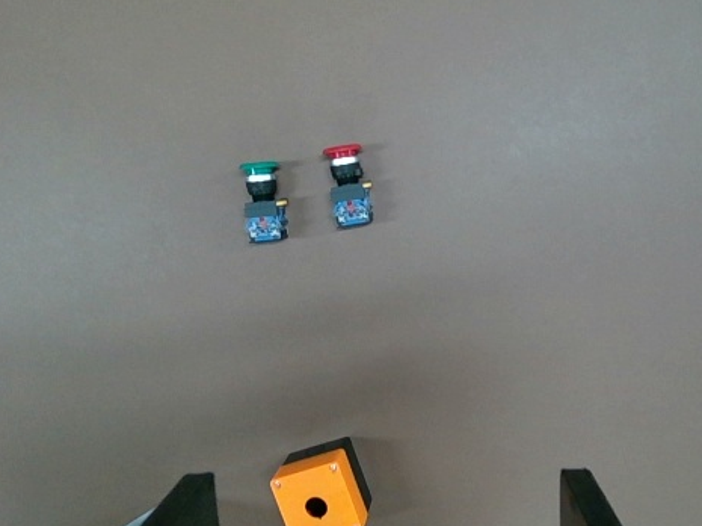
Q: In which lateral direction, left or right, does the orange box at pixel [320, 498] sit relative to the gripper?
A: Left.
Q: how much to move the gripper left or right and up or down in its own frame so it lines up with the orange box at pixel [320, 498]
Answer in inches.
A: 3.5 inches to the left, 8.3 inches down.
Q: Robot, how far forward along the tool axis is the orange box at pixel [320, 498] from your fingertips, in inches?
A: 15.1 inches.
